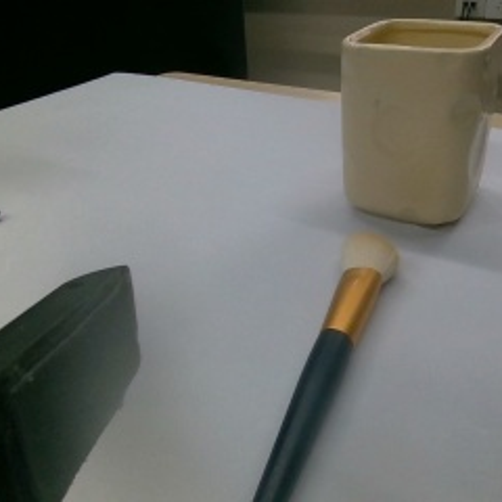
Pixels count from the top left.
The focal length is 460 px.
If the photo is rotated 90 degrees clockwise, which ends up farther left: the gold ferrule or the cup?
the gold ferrule
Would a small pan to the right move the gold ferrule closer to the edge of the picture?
no
